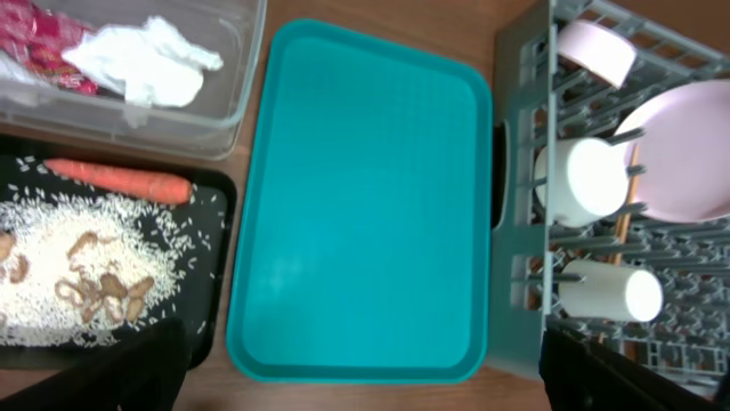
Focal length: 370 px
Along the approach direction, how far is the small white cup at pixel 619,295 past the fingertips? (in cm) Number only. 25.2
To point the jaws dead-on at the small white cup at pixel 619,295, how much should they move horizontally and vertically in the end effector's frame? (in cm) right 28.1; down 19.5
